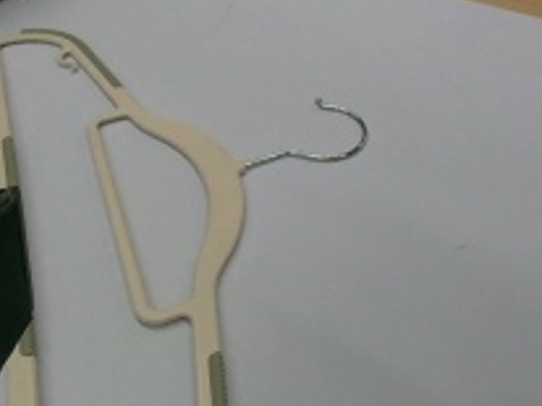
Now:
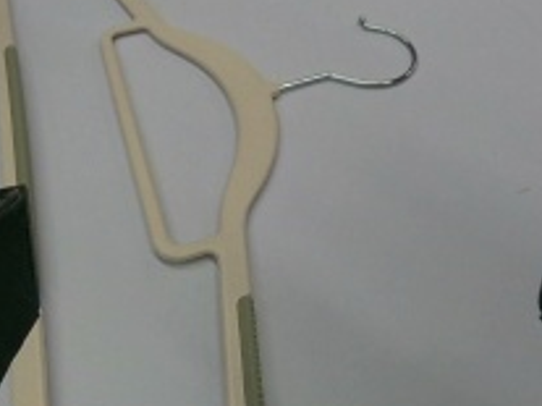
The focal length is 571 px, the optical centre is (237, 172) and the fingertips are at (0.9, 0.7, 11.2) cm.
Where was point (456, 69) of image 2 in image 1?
[402, 141]
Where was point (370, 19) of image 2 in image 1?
[325, 99]
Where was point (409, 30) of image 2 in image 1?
[361, 108]
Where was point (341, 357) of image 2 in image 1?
[302, 403]
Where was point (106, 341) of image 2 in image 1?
[92, 399]
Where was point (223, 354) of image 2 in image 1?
[197, 405]
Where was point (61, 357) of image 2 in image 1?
out of view
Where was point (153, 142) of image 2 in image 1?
[134, 218]
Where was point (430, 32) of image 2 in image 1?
[379, 109]
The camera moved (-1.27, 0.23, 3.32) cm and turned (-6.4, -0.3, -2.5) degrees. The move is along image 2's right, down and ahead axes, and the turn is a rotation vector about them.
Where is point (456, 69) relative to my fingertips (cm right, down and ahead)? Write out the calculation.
Same point in image 1: (402, 141)
Lens distortion: small
With the camera's turn undone = (402, 141) rotated by (6.4, 0.3, 2.5) degrees = (410, 84)
Shift in x = 410 − 456 = -46 px
Pixels from centre = 410 − 237 = 173 px
Depth = (focal length × move right − pixels from centre × move ahead) / shift = (571 × (-1.27) − 173 × 3.32) / (-46) = (-725.17 − 574.36) / (-46) = -1299.53 / (-46) = 28.3 cm
Right of the camera = (x − centre x) × depth / focal length = (456 − 237) × 28.3 / 571 = 10.9 cm
Down from the camera = (y − centre y) × depth / focal length = (69 − 172) × 28.3 / 571 = -5.1 cm
From the fingertips = (right, down, depth) − fingertips = (10.9, -5.1, 28.3) − (0.9, 0.7, 11.2) = (10.0, -5.8, 17.1) cm
Is that point where the fingertips would close? no
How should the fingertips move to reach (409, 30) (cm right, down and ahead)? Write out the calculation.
Same point in image 1: (361, 108)
Lens distortion: small
With the camera's turn undone = (361, 108) rotated by (6.4, 0.3, 2.5) degrees = (371, 48)
Shift in x = 371 − 409 = -38 px
Pixels from centre = 371 − 237 = 134 px
Depth = (focal length × move right − pixels from centre × move ahead) / shift = (571 × (-1.27) − 134 × 3.32) / (-38) = (-725.17 − 444.88) / (-38) = -1170.05 / (-38) = 30.8 cm
Right of the camera = (x − centre x) × depth / focal length = (409 − 237) × 30.8 / 571 = 9.3 cm
Down from the camera = (y − centre y) × depth / focal length = (30 − 172) × 30.8 / 571 = -7.7 cm
From the fingertips = (right, down, depth) − fingertips = (9.3, -7.7, 30.8) − (0.9, 0.7, 11.2) = (8.4, -8.4, 19.6) cm
Is that point where the fingertips would close? no
